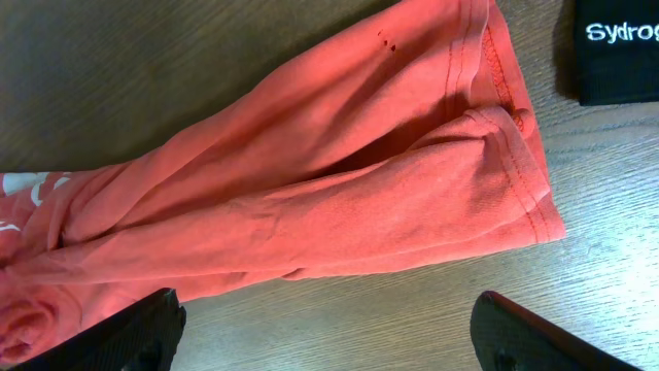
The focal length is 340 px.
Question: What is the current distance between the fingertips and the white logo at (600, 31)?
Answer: 192 mm, roughly.

